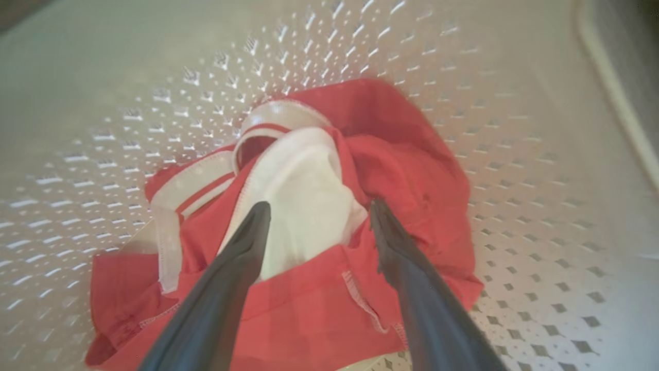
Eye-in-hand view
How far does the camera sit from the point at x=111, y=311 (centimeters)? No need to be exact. around 16 cm
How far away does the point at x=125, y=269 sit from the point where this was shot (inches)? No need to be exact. around 6 in
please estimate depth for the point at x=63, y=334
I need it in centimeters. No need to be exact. around 14 cm
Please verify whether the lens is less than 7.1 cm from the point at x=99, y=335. no
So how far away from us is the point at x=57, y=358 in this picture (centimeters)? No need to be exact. around 13 cm
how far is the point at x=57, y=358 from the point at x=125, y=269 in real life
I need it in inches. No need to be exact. around 2 in
